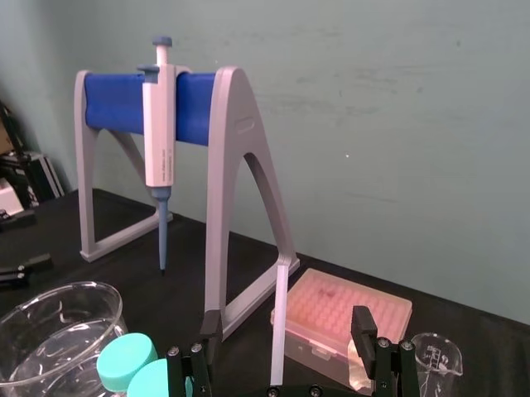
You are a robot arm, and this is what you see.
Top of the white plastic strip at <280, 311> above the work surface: 166 mm
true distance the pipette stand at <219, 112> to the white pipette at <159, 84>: 72 mm
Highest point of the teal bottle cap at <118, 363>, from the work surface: 122 mm
